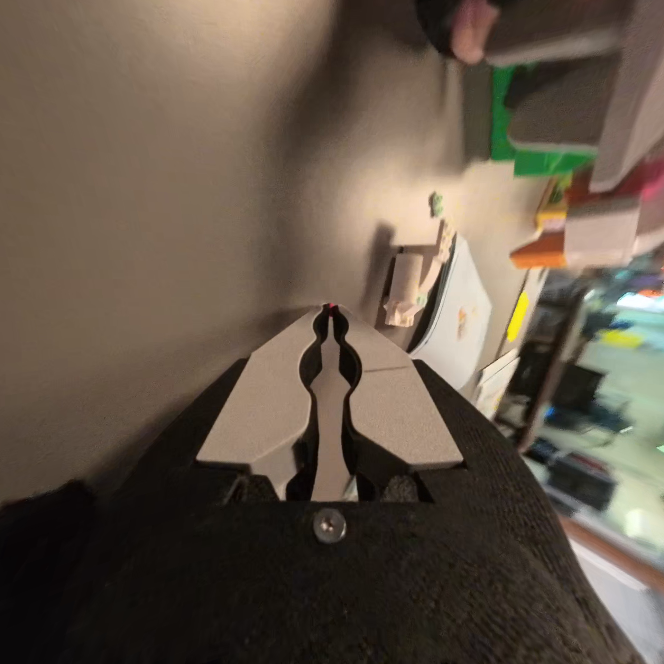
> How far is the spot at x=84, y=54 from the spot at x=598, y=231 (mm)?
They're about 154 millimetres apart.
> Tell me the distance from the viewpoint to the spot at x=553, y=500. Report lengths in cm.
Maybe 348.1 centimetres.
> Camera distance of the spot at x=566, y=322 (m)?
Roughly 1.998 metres.
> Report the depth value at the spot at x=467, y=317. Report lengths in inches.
The spot at x=467, y=317 sits about 12.0 inches away.
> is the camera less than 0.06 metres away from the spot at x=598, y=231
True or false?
false
